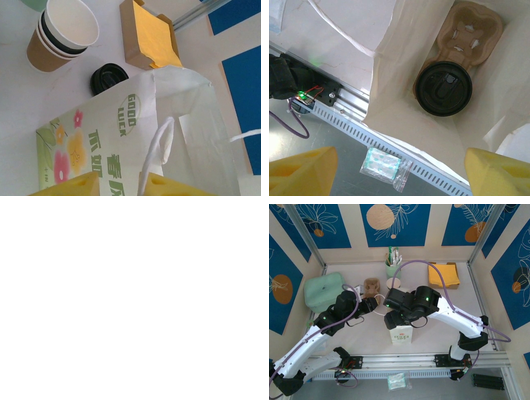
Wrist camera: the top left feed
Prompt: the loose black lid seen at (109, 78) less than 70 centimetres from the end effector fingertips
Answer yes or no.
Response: Yes.

